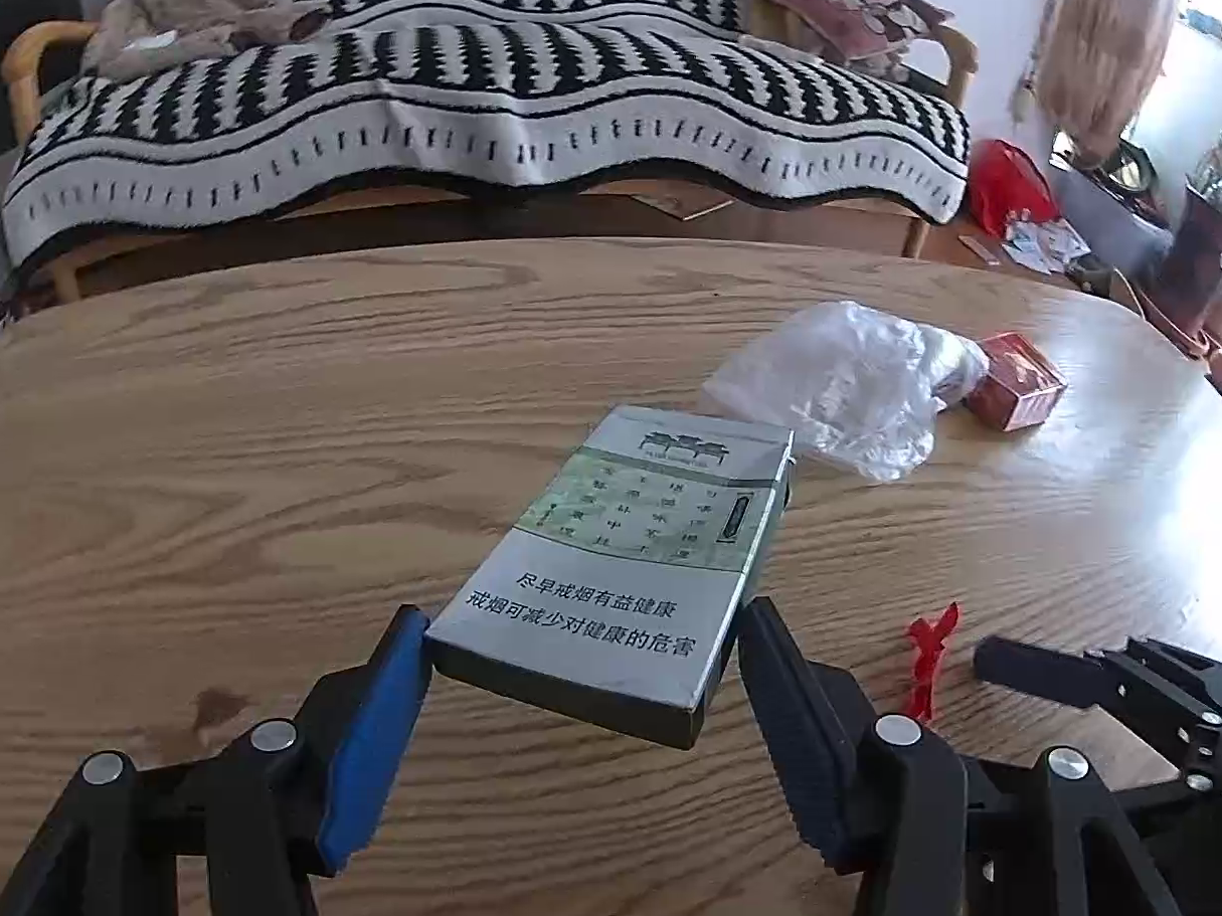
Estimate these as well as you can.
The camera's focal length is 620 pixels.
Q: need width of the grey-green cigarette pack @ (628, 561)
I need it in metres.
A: 0.052 m
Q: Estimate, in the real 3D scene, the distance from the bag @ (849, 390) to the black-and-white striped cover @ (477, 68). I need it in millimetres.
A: 701 mm
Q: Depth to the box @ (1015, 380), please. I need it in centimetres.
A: 28.5 cm
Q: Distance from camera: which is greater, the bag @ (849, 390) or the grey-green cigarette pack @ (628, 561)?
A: the bag
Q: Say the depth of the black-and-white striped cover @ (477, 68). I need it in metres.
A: 0.681 m
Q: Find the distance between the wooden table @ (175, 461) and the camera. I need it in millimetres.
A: 227 mm
